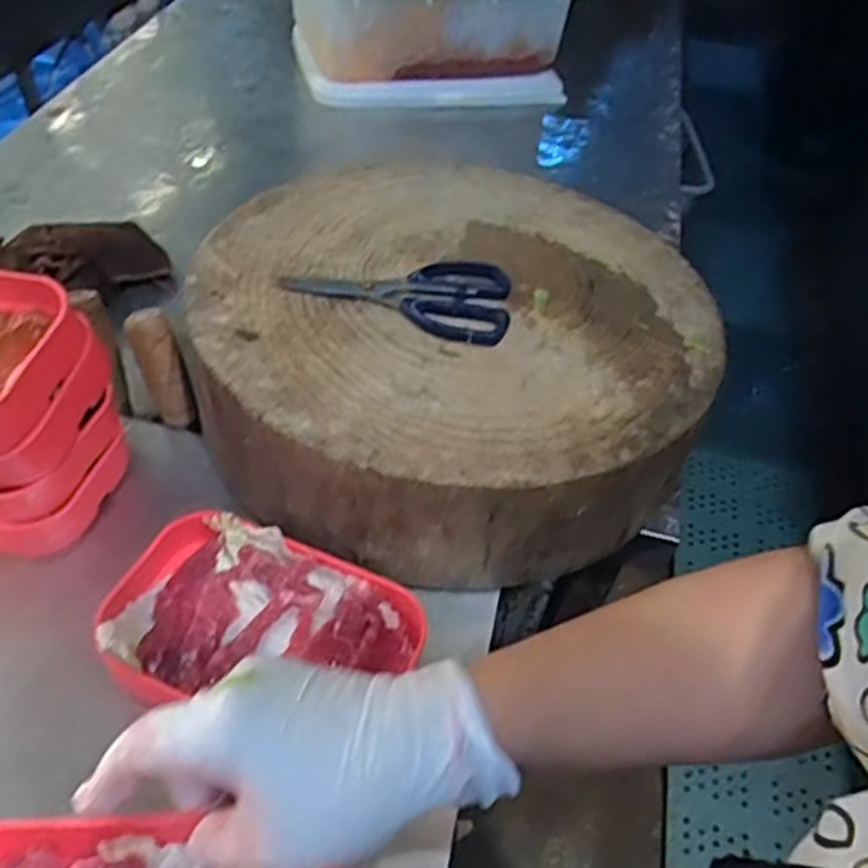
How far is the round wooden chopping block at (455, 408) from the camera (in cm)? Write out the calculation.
Endpoints: (186, 362), (724, 362)
Real span ≈ 43.5 cm
Span in pixels = 724 - 186 = 538 px
Focal length ≈ 790 px
Depth = focal length * real span / span in pixels = 790 * 43.5 / 538 = 63.9 cm
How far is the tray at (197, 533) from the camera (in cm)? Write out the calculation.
Endpoints: (92, 639), (413, 593)
Real span ≈ 20.4 cm
Span in pixels = sqrt((413 - 92)^2 + (639 - 593)^2) = 324 px
Depth = focal length * real span / span in pixels = 790 * 20.4 / 324 = 49.7 cm
